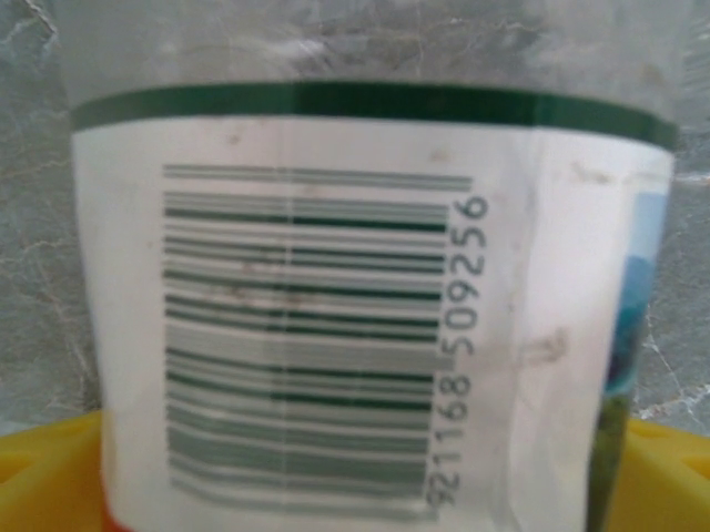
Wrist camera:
Using the camera on the wrist, should the hand be nudged up or down to point right at the bottle at (371, 218)? up
